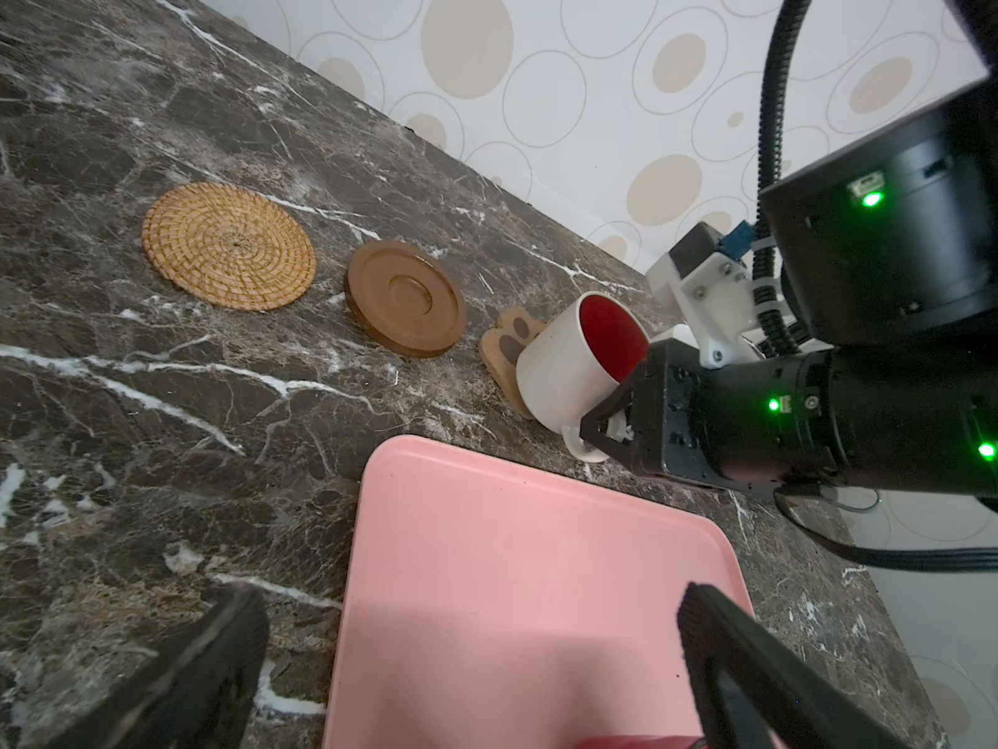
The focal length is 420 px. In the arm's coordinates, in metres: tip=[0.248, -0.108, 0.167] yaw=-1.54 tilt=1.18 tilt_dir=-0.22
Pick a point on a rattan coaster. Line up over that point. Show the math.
Rattan coaster: pixel (229, 244)
Going straight down, the gripper lands at: (293, 671)
Offset right in the image ≈ -0.100 m
Offset up in the image ≈ 0.230 m
Image right, in the arm's axes = (cos(yaw), sin(yaw)) = (cos(-1.54), sin(-1.54)) = (0.031, -1.000)
Image up, in the arm's axes = (-sin(yaw), cos(yaw)) = (1.000, 0.031)
Move = offset right · image right + offset up · image up = -0.100 · (0.031, -1.000) + 0.230 · (1.000, 0.031) = (0.227, 0.107) m
Target = tip + move = (0.248, -0.108) + (0.227, 0.107) = (0.475, -0.001) m
Distance to move = √(0.227² + 0.107²) = 0.251 m
Already lined up (within 0.02 m)? 0.251 ≥ 0.02, so no
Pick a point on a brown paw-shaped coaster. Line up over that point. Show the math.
Brown paw-shaped coaster: pixel (510, 341)
Going straight down, the gripper lands at: (293, 671)
Offset right in the image ≈ 0.139 m
Offset up in the image ≈ 0.251 m
Image right, in the arm's axes = (cos(yaw), sin(yaw)) = (cos(-1.54), sin(-1.54)) = (0.031, -1.000)
Image up, in the arm's axes = (-sin(yaw), cos(yaw)) = (1.000, 0.031)
Move = offset right · image right + offset up · image up = 0.139 · (0.031, -1.000) + 0.251 · (1.000, 0.031) = (0.255, -0.131) m
Target = tip + move = (0.248, -0.108) + (0.255, -0.131) = (0.503, -0.239) m
Distance to move = √(0.255² + (-0.131)²) = 0.287 m
Already lined up (within 0.02 m)? 0.287 ≥ 0.02, so no
